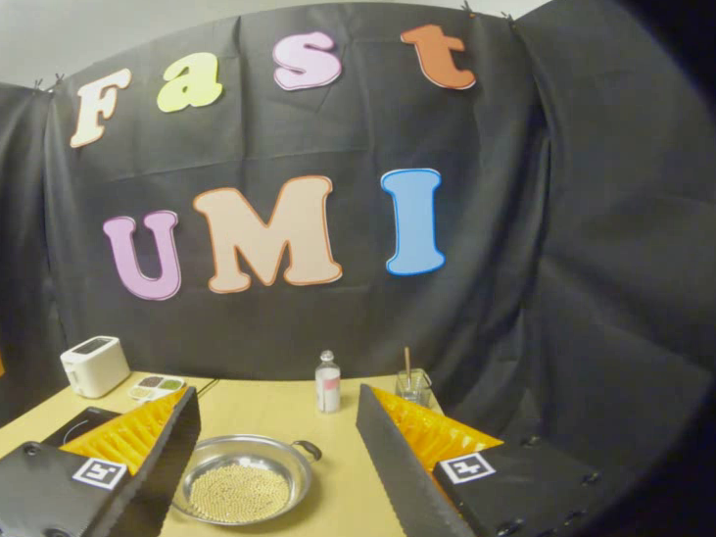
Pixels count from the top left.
Question: So is the spot at pixel (361, 377) further from the camera than 61 centimeters, would you say?
Answer: Yes.

Question: Say how far the spot at pixel (392, 207) is from the spot at pixel (450, 122). (Unit: cm) No need to be exact. Reply in plain English.
Answer: As the crow flies, the spot at pixel (392, 207) to the spot at pixel (450, 122) is 32 centimeters.

Question: What's the depth of the spot at pixel (392, 207) in this frame? (Unit: cm) No need to be exact. Reply in plain English.
Answer: From the lens, the spot at pixel (392, 207) is about 80 centimeters away.

Question: Give me the depth of the spot at pixel (462, 55). (Unit: cm) No need to be exact. Reply in plain English.
Answer: The camera is separated from the spot at pixel (462, 55) by 70 centimeters.

Question: What is the true 3D distance from the spot at pixel (361, 377) to the spot at pixel (350, 232)? (Unit: cm) No need to be exact. Reply in plain English.
Answer: Measured in 3D, the distance from the spot at pixel (361, 377) to the spot at pixel (350, 232) is 50 centimeters.

Question: Camera-to-spot at pixel (49, 109) range? (Unit: cm) No need to be exact. Reply in plain English.
Answer: The spot at pixel (49, 109) appears at a camera distance of 59 centimeters.

